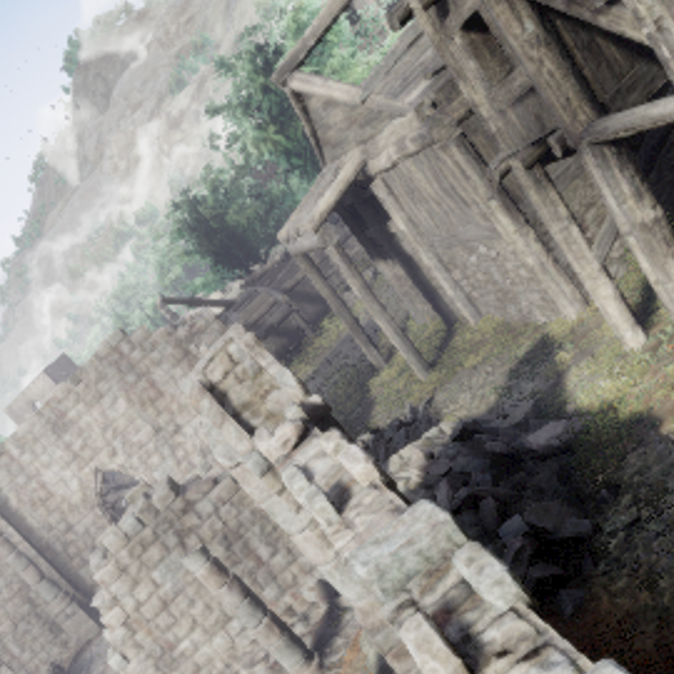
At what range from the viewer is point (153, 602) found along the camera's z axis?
16.4 meters

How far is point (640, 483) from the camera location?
12117 millimetres

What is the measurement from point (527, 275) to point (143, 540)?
1022cm

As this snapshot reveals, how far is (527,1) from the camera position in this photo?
11.6 m

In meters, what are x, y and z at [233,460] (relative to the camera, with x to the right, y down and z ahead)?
(-1.50, 1.79, 11.16)

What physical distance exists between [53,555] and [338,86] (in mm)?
16820

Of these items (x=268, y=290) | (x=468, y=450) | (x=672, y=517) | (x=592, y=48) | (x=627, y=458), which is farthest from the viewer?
(x=268, y=290)

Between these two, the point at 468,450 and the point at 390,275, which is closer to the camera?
the point at 468,450

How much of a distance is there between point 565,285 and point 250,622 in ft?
31.9

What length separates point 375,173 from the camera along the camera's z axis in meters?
22.3

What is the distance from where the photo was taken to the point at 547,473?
1370cm

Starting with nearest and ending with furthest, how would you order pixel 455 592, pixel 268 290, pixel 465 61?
pixel 455 592 → pixel 465 61 → pixel 268 290

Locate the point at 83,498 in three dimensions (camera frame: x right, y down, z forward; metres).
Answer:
(-8.50, 5.39, 25.29)

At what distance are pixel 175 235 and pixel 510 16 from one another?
47.2 meters

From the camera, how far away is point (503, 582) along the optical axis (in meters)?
4.73

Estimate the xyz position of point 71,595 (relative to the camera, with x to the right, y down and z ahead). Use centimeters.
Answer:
(-901, 873, 2501)

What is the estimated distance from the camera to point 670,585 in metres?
9.96

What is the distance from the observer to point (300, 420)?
10.2 m

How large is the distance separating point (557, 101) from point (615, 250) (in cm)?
754

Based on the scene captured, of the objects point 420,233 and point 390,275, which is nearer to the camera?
point 420,233

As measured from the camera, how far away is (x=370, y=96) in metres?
19.3

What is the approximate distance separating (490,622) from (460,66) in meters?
10.8

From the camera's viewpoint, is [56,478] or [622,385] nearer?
[622,385]
